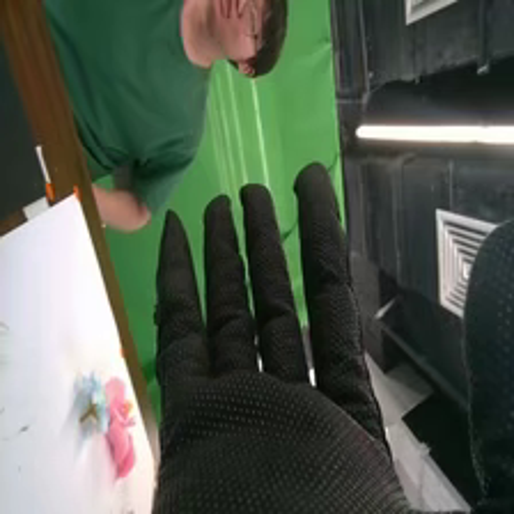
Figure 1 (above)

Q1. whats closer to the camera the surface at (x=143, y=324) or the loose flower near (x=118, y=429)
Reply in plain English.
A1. That's the loose flower near (x=118, y=429).

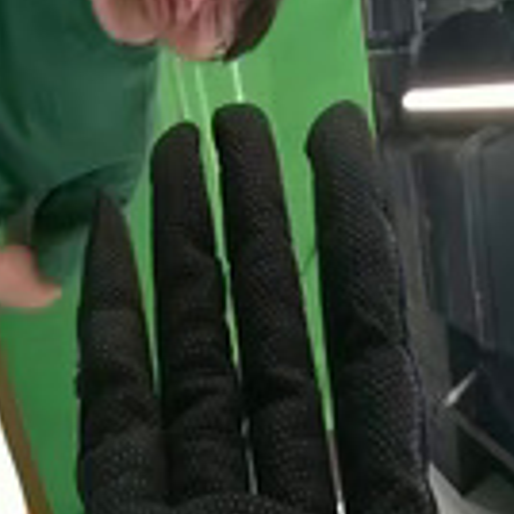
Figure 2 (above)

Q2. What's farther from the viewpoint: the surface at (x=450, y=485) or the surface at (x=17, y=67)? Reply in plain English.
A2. It would be the surface at (x=450, y=485).

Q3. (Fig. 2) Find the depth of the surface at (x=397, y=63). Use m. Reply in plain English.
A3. Approximately 2.73 meters.

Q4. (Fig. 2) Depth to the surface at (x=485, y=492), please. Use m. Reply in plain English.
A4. Estimated at 3.19 meters.

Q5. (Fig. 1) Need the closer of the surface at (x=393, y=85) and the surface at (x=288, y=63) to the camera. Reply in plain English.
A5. Pretty sure it's the surface at (x=288, y=63).

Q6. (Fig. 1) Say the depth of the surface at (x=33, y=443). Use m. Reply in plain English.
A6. It's about 0.21 meters away.

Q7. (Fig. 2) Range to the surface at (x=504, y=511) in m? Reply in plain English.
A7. Its depth is about 3.02 meters.

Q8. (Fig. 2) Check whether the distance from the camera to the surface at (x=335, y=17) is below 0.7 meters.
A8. no

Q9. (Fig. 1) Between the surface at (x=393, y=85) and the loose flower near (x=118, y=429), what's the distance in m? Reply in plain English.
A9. roughly 2.42 meters

